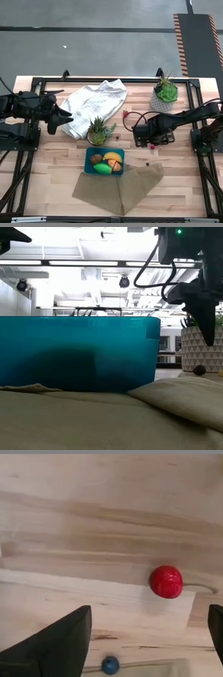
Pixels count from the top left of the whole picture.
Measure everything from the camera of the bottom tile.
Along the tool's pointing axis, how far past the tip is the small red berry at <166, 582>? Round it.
That'd be 4 cm.
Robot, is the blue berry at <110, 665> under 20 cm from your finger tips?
Yes.
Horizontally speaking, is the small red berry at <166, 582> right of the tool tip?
Yes.
